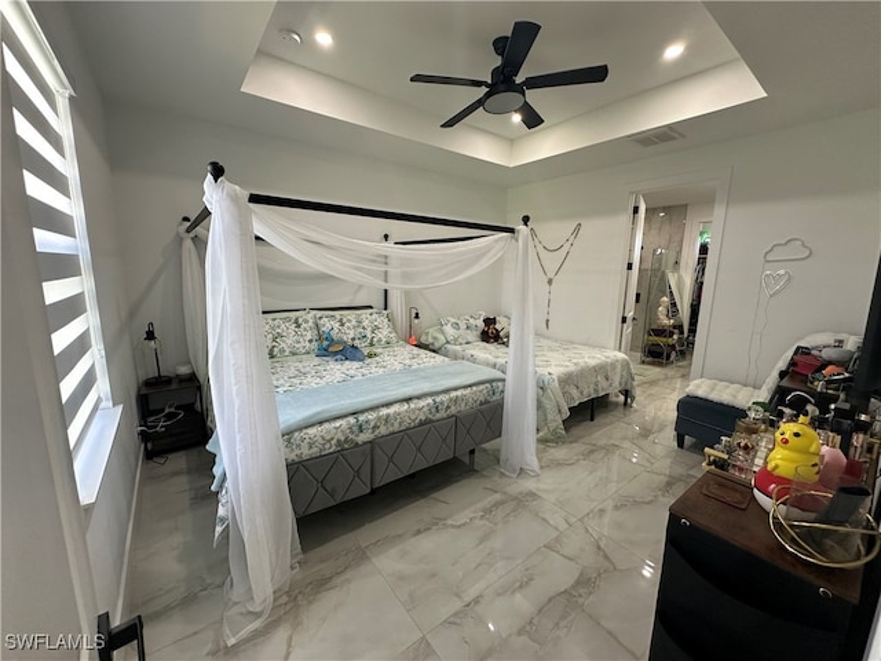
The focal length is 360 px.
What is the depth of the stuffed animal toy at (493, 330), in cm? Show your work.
Edges: (491, 316), (491, 343)
Physical size ≈ 33.4 cm
Size in the image = 343 − 316 = 27 px
Distance = focal length × physical size / size in the image = 360 × 33.4 / 27 = 445.3 cm
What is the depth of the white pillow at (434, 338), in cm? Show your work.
Edges: (418, 341), (447, 341)
Physical size ≈ 33.8 cm
Size in the image = 447 − 418 = 29 px
Distance = focal length × physical size / size in the image = 360 × 33.8 / 29 = 419.6 cm
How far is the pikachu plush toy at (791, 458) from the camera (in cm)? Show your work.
Edges: (809, 417), (763, 509)
Physical size ≈ 29.3 cm
Size in the image = √((809 − 763)² + (509 − 417)²) = 103 px
Distance = focal length × physical size / size in the image = 360 × 29.3 / 103 = 102.4 cm
